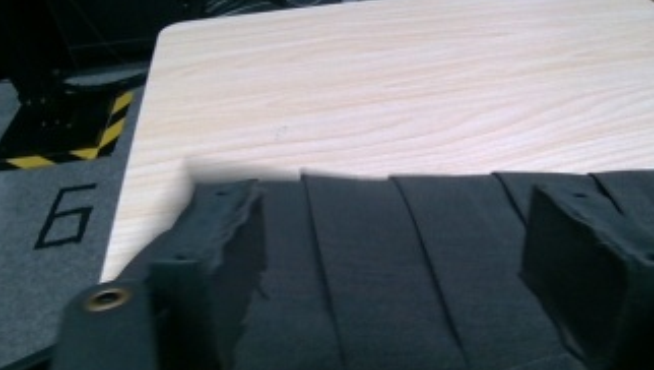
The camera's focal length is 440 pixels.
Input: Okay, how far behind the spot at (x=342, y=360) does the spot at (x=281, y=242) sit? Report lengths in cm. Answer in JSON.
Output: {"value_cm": 5.5}
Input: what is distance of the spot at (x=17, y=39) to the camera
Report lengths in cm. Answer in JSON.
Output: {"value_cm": 126.4}
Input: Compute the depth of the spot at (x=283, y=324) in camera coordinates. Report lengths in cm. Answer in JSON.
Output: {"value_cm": 21.8}
